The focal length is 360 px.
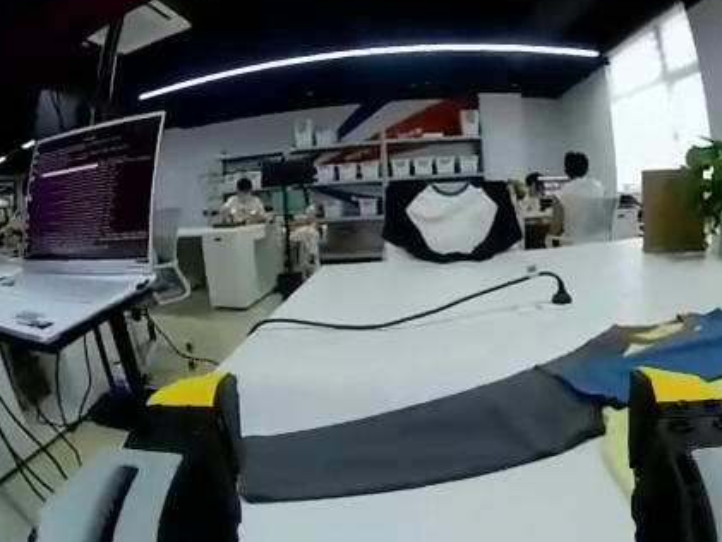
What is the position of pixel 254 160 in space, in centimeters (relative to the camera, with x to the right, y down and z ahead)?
(-177.9, -170.3, 549.1)

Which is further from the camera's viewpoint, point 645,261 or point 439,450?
point 645,261

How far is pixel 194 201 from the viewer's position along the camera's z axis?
575.1cm

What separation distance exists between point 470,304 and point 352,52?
364.8cm

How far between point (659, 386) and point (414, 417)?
274mm

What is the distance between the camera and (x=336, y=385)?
1.327 ft

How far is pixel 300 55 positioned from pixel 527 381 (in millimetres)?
4102

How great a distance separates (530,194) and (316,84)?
3573 millimetres

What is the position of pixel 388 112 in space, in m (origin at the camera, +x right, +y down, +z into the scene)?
(0.354, -2.364, 5.040)

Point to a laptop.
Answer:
(74, 223)

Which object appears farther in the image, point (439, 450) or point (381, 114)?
point (381, 114)

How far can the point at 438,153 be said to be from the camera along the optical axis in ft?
16.14

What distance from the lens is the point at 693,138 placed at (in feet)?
6.47

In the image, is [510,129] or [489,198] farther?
[510,129]

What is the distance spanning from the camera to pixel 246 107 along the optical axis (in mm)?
5373

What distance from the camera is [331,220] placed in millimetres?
5332

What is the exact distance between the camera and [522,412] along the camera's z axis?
295mm

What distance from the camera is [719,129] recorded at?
1579 millimetres
